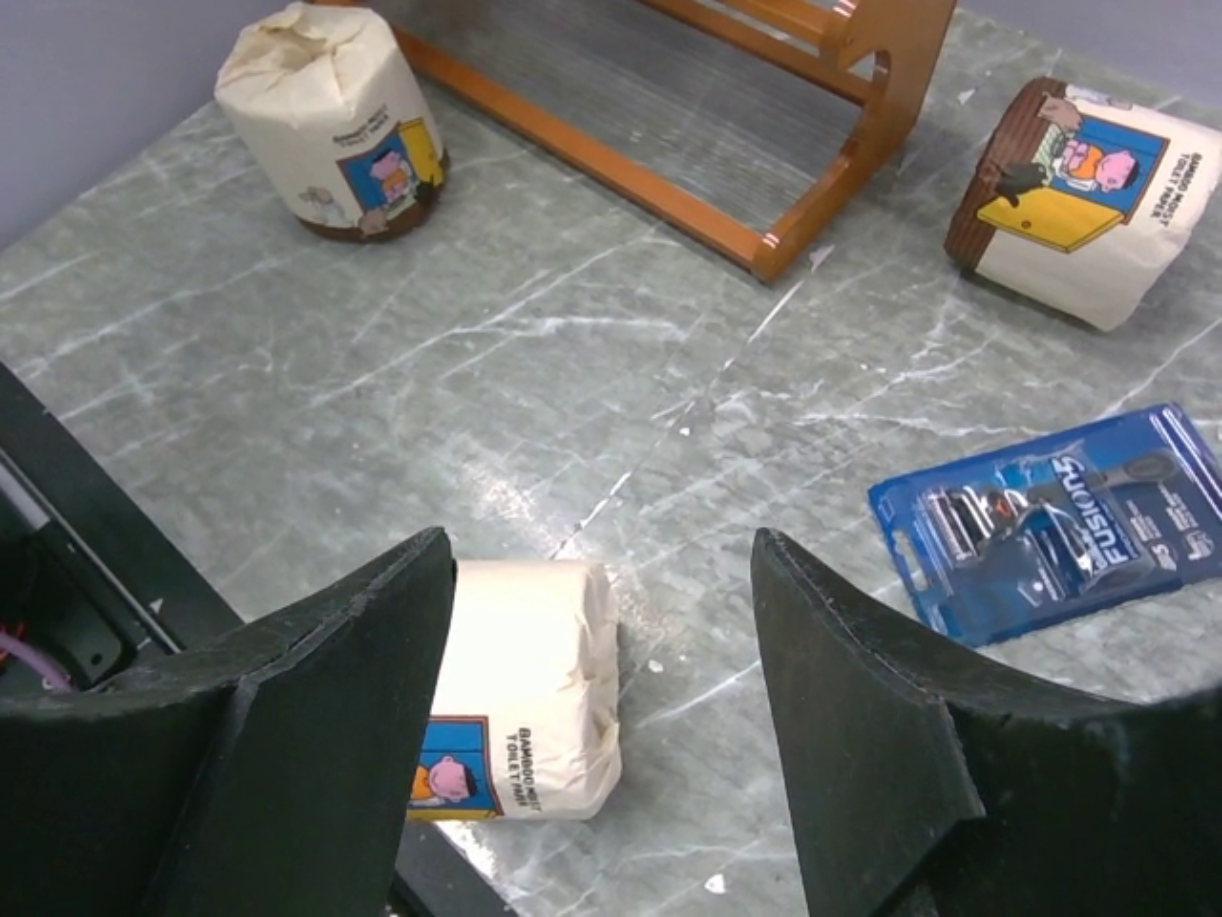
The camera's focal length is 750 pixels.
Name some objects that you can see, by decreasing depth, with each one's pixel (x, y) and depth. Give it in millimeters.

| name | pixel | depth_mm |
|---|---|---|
| wrapped toilet paper roll | [325, 100] | 452 |
| brown wooden rack | [879, 56] | 434 |
| blue blister package | [1007, 543] | 408 |
| wrapped toilet paper roll | [1079, 199] | 402 |
| wrapped toilet paper roll | [524, 723] | 298 |

